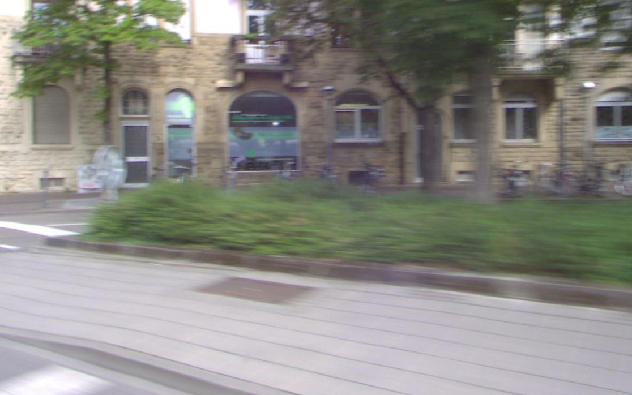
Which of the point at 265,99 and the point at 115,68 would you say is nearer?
the point at 115,68

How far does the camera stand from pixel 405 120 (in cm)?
2207

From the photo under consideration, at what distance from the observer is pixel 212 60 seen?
2115cm

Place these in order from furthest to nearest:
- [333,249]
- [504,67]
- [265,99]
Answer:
[265,99] > [504,67] > [333,249]

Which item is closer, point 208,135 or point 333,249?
point 333,249

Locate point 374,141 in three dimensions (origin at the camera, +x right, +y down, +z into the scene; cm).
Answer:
(239, -218, 2238)

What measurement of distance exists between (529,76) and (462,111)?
3024mm

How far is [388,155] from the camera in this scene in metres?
22.1

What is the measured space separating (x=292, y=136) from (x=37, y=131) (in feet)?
30.0

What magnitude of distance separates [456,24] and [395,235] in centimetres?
257

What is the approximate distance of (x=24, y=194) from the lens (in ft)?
61.6

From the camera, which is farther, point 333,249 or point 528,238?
point 333,249

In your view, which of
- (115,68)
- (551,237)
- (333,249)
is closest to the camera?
(551,237)

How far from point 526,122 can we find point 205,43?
13.4 meters

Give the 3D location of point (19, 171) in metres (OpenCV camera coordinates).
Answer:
(-10.18, -0.89, 19.36)

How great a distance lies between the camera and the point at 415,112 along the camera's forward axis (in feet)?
62.8

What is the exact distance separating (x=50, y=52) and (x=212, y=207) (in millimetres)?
13984

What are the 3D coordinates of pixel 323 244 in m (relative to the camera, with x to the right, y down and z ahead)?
(0.10, 0.54, 6.72)

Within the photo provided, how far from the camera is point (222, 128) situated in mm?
21449

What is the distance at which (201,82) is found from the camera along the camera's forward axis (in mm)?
21136

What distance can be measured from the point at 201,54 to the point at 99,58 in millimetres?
4784

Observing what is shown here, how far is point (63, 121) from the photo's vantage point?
20.0m

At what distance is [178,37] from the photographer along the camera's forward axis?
16.8m
